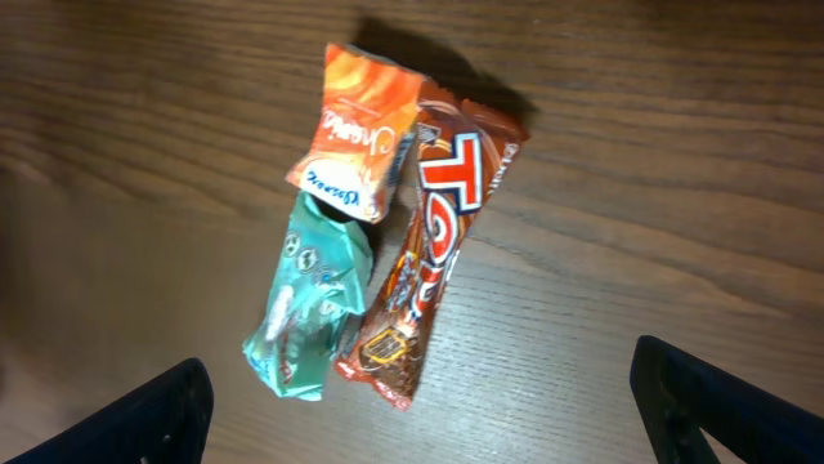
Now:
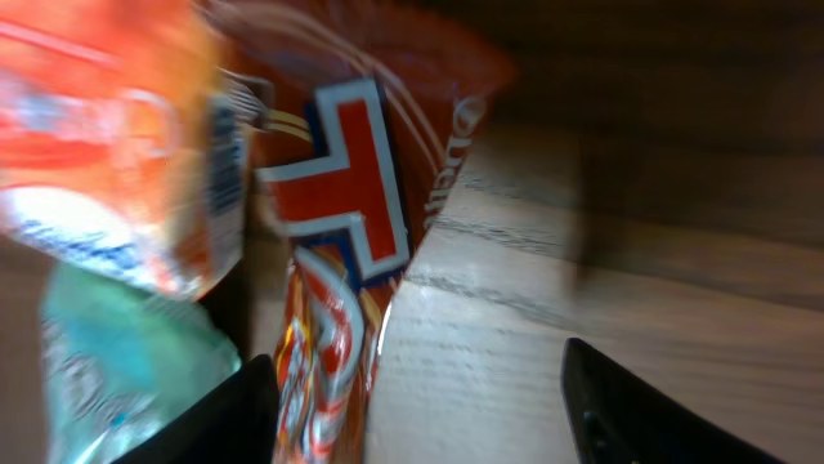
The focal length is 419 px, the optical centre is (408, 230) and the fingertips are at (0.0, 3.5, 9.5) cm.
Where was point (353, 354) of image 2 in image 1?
[450, 246]
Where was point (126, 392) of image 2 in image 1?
[329, 267]
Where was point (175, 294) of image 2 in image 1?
[369, 216]
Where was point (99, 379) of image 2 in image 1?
[317, 258]
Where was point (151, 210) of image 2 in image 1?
[373, 175]
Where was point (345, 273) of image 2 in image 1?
[454, 206]
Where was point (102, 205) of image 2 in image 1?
[354, 170]
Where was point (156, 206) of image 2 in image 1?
[375, 174]
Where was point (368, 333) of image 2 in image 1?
[459, 237]
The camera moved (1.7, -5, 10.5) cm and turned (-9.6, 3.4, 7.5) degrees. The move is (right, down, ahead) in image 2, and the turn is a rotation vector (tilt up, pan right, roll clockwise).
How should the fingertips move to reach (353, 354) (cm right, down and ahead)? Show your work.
Same point in image 1: (450, 246)
Lens distortion: small
Corrected for the turn = (450, 246) rotated by (9.6, -3.4, -7.5) degrees = (422, 172)
Parallax in y = 172 - 354 = -182 px
Pixels from centre = 172 - 230 = -58 px
Depth = (focal length · move down - pixels from centre · move ahead) / parallax = (419 · (-5) - (-58) · 10.5) / (-182) = (-2095 - (-609)) / (-182) = -1486 / (-182) = 8.2 cm
Right of the camera = (x - centre x) · depth / focal length = (353 - 408) · 8.2 / 419 = -1.1 cm
Down from the camera = (y - centre y) · depth / focal length = (354 - 230) · 8.2 / 419 = 2.4 cm
From the fingertips = (right, down, depth) - fingertips = (-1.1, 2.4, 8.2) - (0.0, 3.5, 9.5) = (-1.1, -1.1, -1.3) cm
Would closing now pinch that exact spot? maybe
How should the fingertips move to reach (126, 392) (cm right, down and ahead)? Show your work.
Same point in image 1: (329, 267)
Lens distortion: small
Corrected for the turn = (329, 267) rotated by (9.6, -3.4, -7.5) degrees = (304, 209)
Parallax in y = 209 - 392 = -183 px
Pixels from centre = 209 - 230 = -21 px
Depth = (focal length · move down - pixels from centre · move ahead) / parallax = (419 · (-5) - (-21) · 10.5) / (-183) = (-2095 - (-220.5)) / (-183) = -1874.5 / (-183) = 10.2 cm
Right of the camera = (x - centre x) · depth / focal length = (126 - 408) · 10.2 / 419 = -6.9 cm
Down from the camera = (y - centre y) · depth / focal length = (392 - 230) · 10.2 / 419 = 3.9 cm
From the fingertips = (right, down, depth) - fingertips = (-6.9, 3.9, 10.2) - (0.0, 3.5, 9.5) = (-6.9, 0.4, 0.7) cm
Would closing now pinch that exact spot? no
